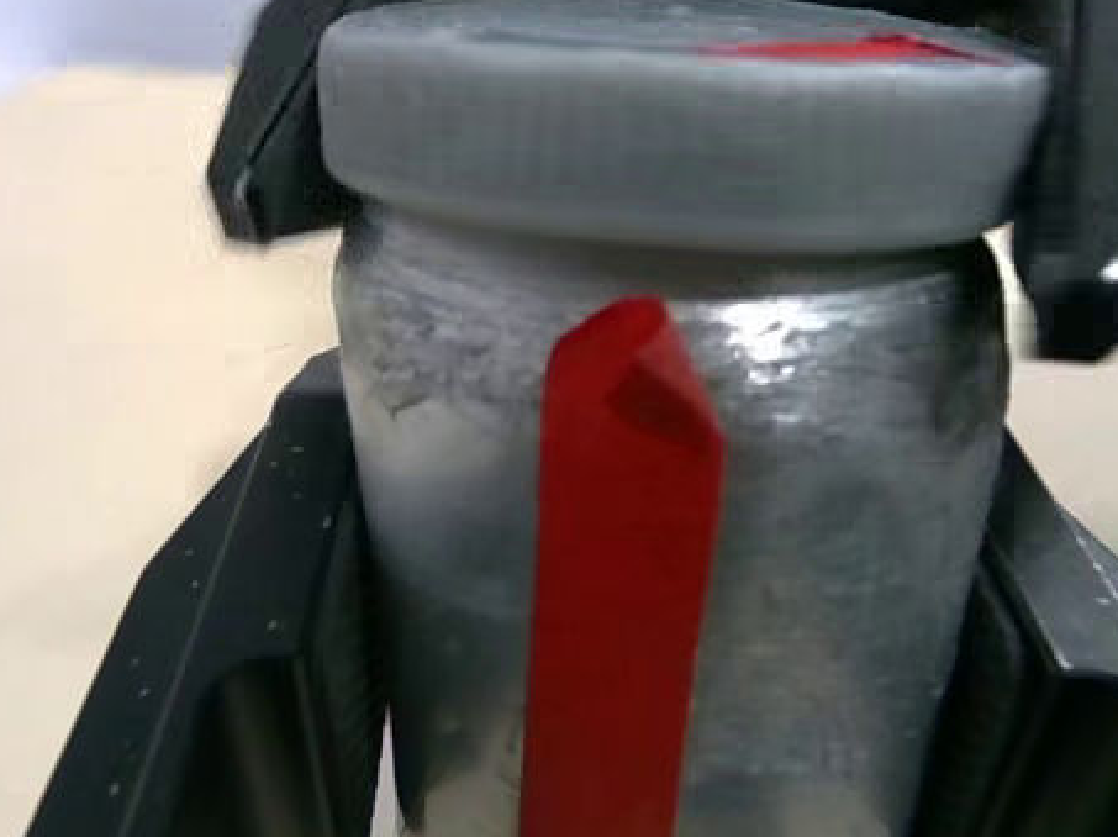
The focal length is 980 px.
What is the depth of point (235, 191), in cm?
6.7
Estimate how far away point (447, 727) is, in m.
0.067
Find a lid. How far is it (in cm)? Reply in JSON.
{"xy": [615, 117], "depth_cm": 5.3}
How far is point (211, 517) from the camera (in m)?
0.068
